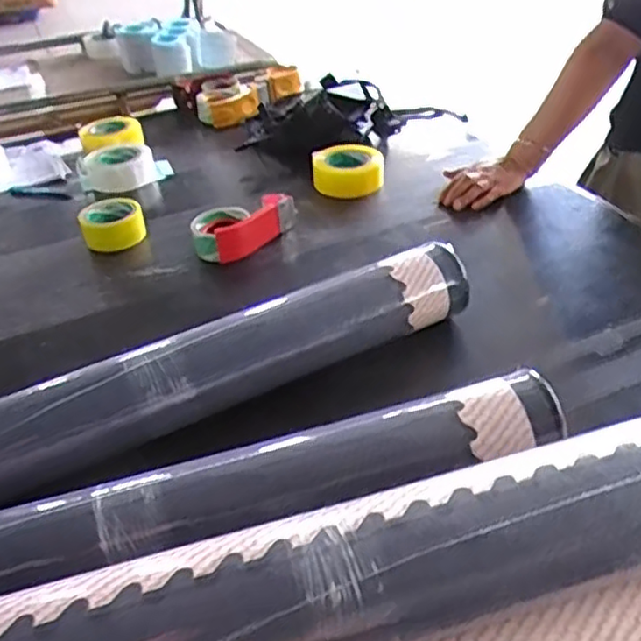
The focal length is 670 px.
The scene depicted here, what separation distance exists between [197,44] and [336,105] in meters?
0.494

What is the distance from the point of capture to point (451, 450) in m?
0.593

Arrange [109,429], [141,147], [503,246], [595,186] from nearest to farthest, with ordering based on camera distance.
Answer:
[109,429] → [503,246] → [141,147] → [595,186]

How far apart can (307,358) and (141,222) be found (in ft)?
1.406

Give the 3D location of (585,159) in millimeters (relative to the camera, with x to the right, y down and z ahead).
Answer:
(539, -327, 1362)

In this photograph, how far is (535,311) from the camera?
886mm

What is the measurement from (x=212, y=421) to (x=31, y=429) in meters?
0.184

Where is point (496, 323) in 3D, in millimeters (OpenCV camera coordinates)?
(224, 4, 853)

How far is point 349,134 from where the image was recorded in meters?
1.316

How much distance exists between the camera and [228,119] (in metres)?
1.399

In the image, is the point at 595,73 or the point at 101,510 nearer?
the point at 101,510

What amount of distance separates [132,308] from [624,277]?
700mm

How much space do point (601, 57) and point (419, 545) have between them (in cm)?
92.3

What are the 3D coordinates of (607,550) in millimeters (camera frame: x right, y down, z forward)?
(189, 151, 441)

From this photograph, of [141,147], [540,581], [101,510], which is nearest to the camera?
[540,581]

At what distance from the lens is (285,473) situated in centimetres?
58.1

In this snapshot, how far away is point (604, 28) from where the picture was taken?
3.387ft

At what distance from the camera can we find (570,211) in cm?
110.3

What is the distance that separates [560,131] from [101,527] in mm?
950

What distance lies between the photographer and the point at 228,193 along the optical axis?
1291 mm

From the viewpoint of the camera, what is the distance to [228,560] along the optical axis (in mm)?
405

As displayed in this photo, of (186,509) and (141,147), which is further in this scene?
(141,147)

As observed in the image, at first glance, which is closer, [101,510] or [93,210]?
[101,510]
